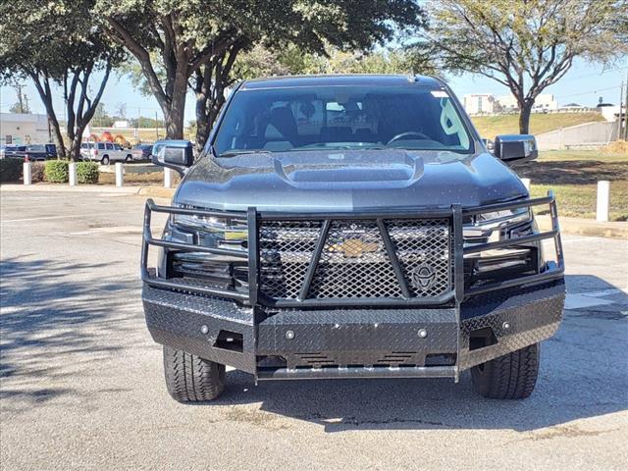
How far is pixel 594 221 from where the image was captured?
14.0m

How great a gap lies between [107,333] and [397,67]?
4357cm

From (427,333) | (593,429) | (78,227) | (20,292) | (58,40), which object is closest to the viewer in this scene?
(427,333)

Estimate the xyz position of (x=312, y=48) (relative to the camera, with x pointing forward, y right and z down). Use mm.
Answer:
(24062, -45, -5722)

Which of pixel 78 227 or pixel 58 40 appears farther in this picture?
pixel 58 40

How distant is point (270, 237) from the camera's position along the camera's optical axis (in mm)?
3779

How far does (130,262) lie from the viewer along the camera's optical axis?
33.6ft

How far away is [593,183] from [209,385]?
71.2 ft

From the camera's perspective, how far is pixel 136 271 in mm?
9625

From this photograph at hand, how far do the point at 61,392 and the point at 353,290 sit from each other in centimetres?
238

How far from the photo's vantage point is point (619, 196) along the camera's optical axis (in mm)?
19031

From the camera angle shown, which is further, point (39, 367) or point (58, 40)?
point (58, 40)

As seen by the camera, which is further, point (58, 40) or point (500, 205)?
point (58, 40)

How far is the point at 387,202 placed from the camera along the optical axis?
374 cm

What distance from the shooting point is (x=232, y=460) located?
3.98 m

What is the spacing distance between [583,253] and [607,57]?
20430 millimetres

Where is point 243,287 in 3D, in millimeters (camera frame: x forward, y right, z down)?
(3840, -343, 252)

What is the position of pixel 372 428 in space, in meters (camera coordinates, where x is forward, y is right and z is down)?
(4.39, 0.33, 1.08)

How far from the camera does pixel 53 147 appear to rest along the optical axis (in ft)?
188

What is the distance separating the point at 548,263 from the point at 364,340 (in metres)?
1.21

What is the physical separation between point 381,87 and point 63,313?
3.76 metres

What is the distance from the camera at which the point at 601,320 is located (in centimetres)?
695

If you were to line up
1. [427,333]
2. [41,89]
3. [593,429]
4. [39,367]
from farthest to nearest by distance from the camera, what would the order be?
[41,89], [39,367], [593,429], [427,333]
